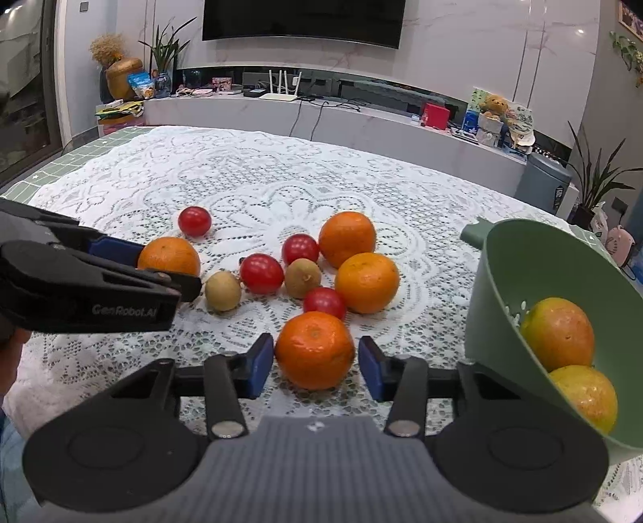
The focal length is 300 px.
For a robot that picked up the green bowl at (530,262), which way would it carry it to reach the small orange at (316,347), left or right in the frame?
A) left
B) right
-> A
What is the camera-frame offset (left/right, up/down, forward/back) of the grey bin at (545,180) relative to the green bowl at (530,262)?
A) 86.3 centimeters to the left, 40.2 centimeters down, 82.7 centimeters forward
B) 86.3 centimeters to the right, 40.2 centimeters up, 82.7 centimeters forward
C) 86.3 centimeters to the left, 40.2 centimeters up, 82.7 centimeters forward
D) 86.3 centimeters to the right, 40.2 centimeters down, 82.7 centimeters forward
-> B
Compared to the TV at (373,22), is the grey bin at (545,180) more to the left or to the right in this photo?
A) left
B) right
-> B
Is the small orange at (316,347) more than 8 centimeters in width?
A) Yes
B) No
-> B
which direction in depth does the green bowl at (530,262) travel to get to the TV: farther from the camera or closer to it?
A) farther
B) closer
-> A
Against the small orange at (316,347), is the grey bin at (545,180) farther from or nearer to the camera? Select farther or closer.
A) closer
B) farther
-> B
